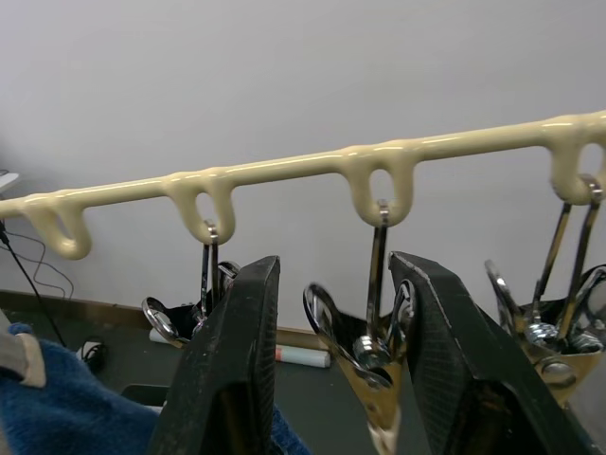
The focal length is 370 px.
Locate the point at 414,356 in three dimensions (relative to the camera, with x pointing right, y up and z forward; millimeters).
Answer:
(25, -30, 84)

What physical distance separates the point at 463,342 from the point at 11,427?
18.2 cm

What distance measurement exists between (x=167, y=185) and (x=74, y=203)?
0.112 ft

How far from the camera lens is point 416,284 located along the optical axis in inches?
3.32

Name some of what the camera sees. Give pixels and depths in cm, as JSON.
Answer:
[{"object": "empty metal clip", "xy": [374, 364], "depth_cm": 9.9}]

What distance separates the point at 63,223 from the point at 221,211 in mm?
56

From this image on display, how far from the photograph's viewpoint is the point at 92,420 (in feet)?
0.568

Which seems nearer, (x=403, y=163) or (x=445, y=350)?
(x=445, y=350)

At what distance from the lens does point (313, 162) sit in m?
0.106

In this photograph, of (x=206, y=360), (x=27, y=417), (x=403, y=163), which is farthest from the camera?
(x=27, y=417)

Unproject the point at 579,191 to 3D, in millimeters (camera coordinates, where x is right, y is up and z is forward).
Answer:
(84, 10, 111)

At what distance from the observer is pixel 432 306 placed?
75mm

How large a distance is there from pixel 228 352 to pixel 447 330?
40 mm

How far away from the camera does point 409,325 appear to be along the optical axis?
85mm

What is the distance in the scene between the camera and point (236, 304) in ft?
0.239

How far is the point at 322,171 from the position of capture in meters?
0.106

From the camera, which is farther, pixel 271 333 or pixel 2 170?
pixel 2 170

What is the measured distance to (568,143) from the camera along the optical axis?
101mm
